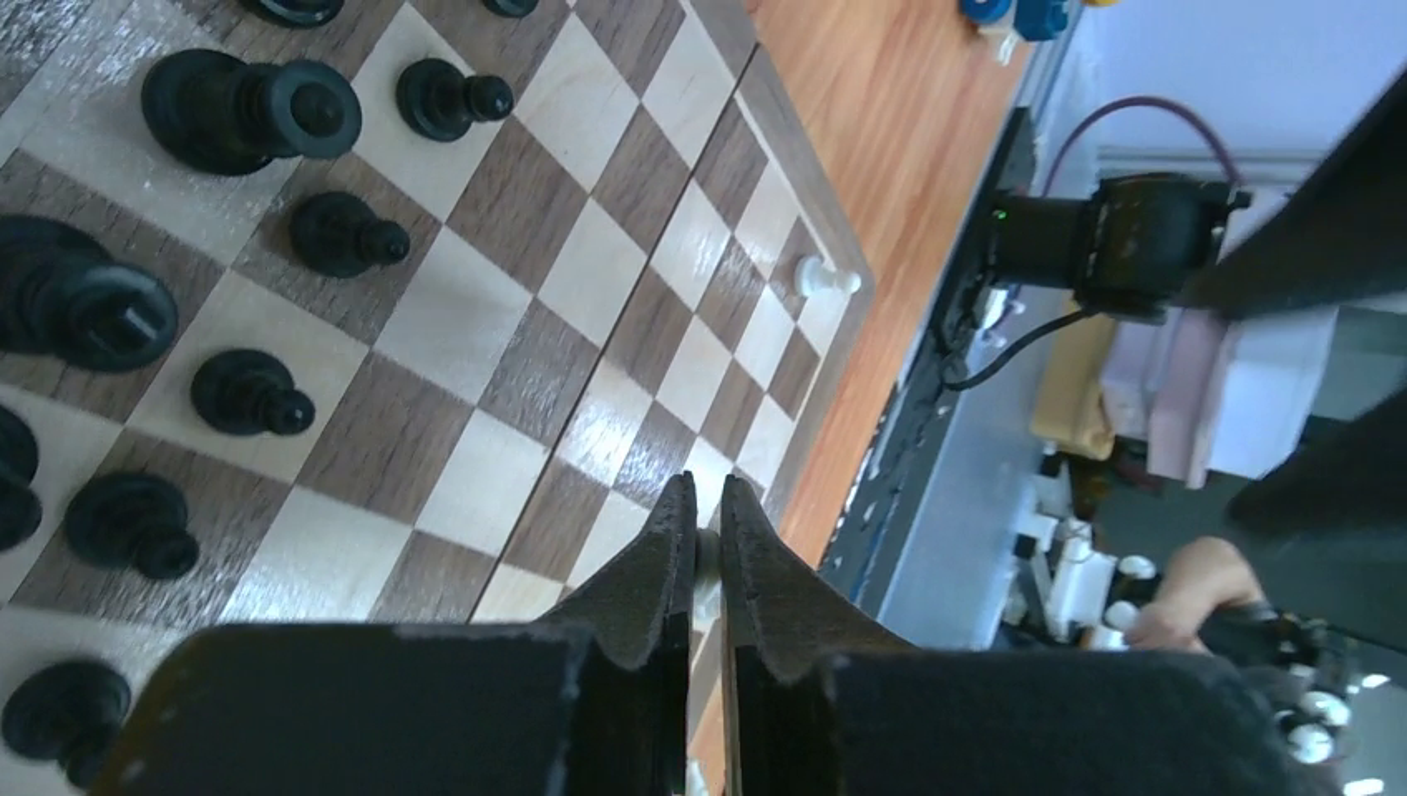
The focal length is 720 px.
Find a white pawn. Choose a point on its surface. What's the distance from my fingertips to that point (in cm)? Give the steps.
Where the fingertips would meet: pixel (709, 489), depth ≈ 14.9 cm
White pawn: pixel (818, 277), depth ≈ 27.5 cm
Ahead = object depth - fingertip depth = 27.5 - 14.9 = 12.6 cm
Right of the fingertips ≈ 4.1 cm
Down from the fingertips ≈ -6.6 cm
Total distance = √(ahead² + right² + down²) = √(12.6² + 4.1² + (-6.6)²) = 14.8 cm
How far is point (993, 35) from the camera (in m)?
0.418
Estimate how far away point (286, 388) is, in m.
0.128
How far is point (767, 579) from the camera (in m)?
0.091
